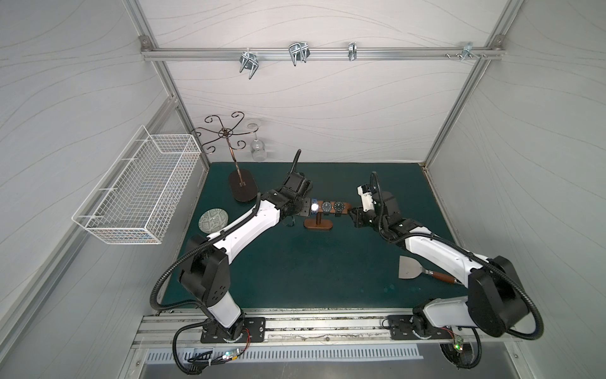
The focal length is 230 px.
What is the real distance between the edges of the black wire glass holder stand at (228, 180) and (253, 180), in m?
0.13
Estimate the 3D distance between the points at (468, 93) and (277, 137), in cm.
85.2
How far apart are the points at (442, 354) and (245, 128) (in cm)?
101.8
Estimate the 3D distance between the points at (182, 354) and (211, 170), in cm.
80.5
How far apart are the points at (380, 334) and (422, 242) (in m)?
0.38
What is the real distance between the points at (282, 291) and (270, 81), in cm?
79.8
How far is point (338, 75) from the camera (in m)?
0.90
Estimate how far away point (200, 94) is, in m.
0.97
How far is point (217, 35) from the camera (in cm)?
78.8
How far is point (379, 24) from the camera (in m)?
0.79
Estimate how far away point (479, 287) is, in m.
0.43
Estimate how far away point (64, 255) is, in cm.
50.3
